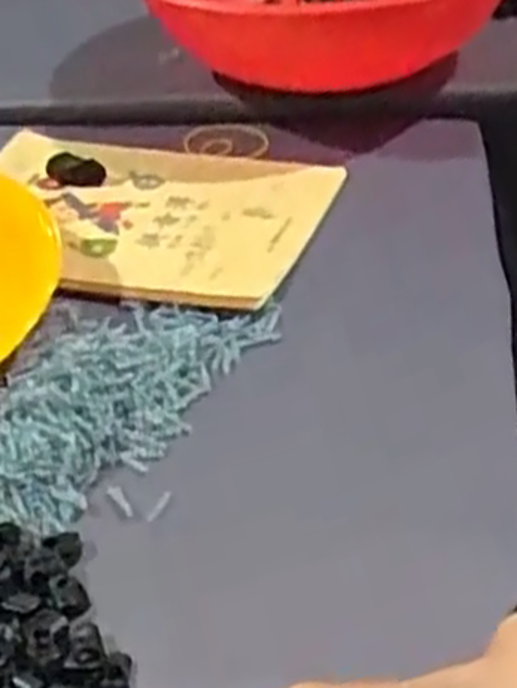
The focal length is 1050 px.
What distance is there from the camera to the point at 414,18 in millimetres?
576

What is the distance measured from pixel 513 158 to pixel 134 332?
0.300 meters

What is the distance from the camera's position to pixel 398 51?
588 mm

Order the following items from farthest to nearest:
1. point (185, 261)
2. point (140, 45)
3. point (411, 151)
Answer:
point (140, 45) > point (411, 151) > point (185, 261)

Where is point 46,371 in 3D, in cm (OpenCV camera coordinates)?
(-8.6, 1.1, 42.8)

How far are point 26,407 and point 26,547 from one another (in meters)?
0.060

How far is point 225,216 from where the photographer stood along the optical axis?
0.564 meters

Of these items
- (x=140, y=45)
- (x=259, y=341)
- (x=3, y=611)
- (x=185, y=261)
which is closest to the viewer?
(x=3, y=611)

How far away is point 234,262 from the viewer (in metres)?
0.533

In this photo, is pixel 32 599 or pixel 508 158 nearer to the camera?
pixel 32 599

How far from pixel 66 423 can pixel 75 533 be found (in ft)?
0.161

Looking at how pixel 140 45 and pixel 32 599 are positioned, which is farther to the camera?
pixel 140 45

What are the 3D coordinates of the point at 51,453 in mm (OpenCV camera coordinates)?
(-80, 42, 406)

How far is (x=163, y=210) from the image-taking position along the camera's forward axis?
1.881ft

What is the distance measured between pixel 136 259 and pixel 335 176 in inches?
5.09

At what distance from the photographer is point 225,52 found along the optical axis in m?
0.578

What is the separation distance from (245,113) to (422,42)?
0.112 metres

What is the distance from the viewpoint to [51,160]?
0.603 meters

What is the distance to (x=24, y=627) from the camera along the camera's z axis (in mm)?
349

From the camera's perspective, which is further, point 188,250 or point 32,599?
point 188,250

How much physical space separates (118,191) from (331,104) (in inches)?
5.53

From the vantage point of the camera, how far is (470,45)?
64.0 centimetres

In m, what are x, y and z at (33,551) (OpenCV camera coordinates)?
(-0.080, 0.074, 0.374)
